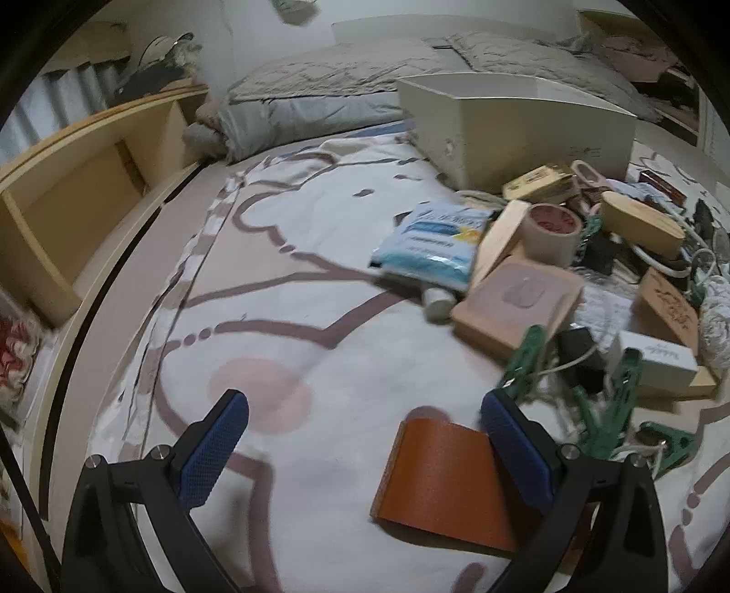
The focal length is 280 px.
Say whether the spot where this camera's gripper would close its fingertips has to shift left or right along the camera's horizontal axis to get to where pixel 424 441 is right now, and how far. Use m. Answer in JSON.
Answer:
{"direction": "right", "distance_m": 0.025}

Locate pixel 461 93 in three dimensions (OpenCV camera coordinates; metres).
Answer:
(0.178, -0.394, 0.367)

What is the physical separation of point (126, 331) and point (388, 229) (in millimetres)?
306

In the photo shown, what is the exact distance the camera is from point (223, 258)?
0.788 feet

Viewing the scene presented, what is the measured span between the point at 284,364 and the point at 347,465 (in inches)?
2.75

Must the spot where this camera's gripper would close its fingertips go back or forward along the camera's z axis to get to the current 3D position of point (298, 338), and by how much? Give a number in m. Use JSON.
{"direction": "forward", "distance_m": 0.038}

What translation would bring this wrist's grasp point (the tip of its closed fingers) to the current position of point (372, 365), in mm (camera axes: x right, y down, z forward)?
(6, -6, 22)

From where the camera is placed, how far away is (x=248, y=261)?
23.3 centimetres

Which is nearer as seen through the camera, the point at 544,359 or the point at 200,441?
the point at 200,441

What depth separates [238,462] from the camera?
0.12 meters

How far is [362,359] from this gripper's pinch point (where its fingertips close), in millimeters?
27

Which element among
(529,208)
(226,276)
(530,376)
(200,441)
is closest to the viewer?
(200,441)

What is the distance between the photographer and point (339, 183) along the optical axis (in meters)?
0.35

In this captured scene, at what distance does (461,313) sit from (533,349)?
0.172ft

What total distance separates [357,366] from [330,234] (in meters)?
0.14

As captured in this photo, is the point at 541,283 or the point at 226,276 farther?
the point at 226,276

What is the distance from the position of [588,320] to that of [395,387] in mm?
134

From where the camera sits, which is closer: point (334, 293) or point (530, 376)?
point (530, 376)

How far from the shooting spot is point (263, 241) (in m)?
0.26

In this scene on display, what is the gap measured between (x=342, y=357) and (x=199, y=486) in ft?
0.35

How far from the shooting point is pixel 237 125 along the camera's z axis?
0.56 meters

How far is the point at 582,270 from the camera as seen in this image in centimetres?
16.1

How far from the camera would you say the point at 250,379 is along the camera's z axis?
150 millimetres

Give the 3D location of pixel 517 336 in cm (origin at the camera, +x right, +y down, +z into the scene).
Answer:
(7.9, 1.2, 12.8)

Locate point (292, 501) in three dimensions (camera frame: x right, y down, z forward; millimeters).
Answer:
(-31, 84, 101)

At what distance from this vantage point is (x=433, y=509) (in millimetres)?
80

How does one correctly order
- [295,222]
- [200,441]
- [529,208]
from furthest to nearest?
[295,222], [529,208], [200,441]
